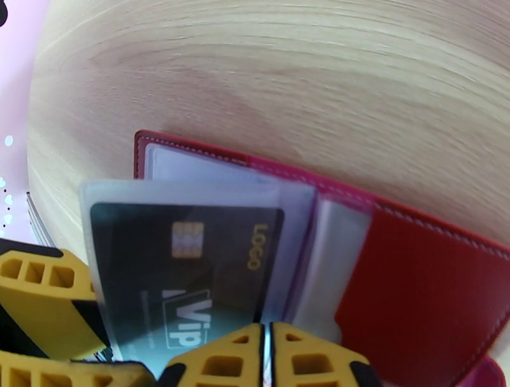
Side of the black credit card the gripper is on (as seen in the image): right
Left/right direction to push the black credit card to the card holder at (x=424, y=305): right.
